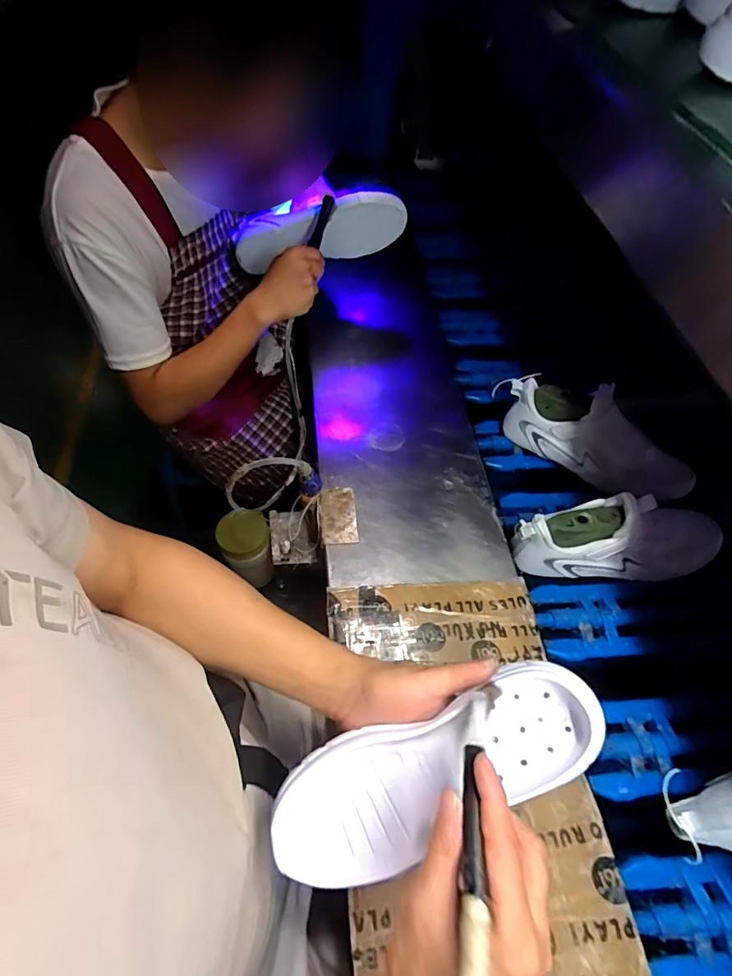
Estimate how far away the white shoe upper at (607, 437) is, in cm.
66.2
